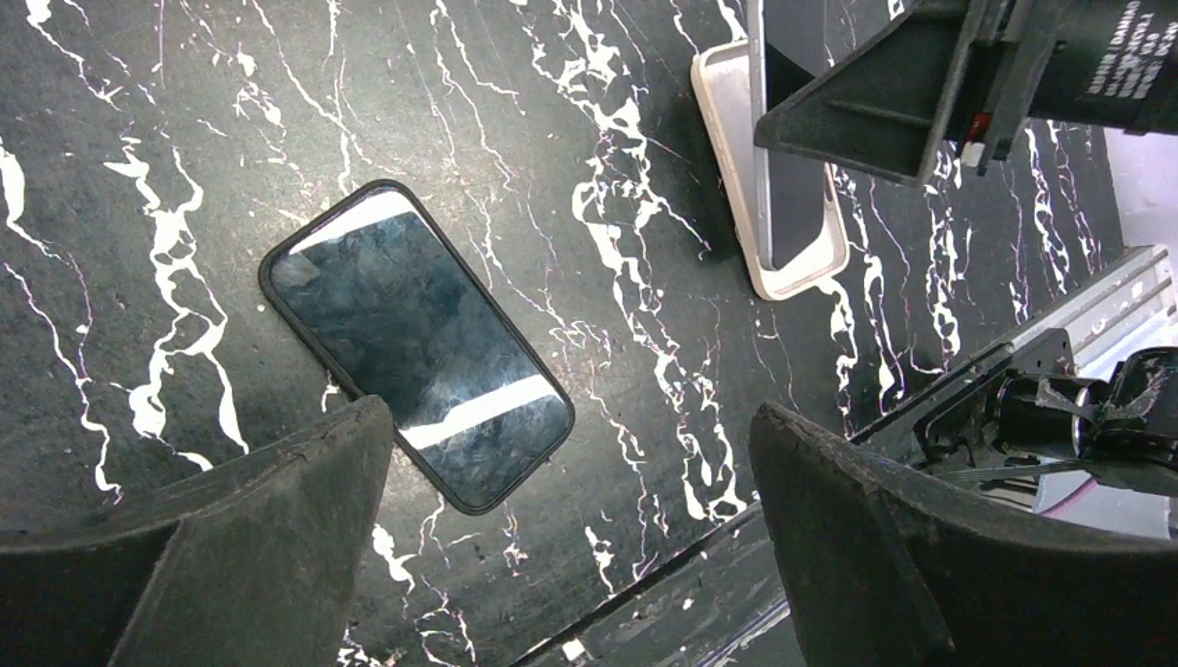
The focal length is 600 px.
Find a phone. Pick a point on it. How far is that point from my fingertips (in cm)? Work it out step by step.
Where the fingertips would meet: at (568, 411), depth ≈ 14.9 cm
Phone: at (382, 299), depth ≈ 26.2 cm
Forward = object depth - fingertip depth = 26.2 - 14.9 = 11.3 cm
Right of the fingertips ≈ -8.3 cm
Down from the fingertips ≈ -3.5 cm
Distance = √(forward² + right² + down²) = √(11.3² + (-8.3)² + (-3.5)²) = 14.5 cm
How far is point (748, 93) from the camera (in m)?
0.36
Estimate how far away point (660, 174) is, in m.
0.34
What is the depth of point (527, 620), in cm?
30.7
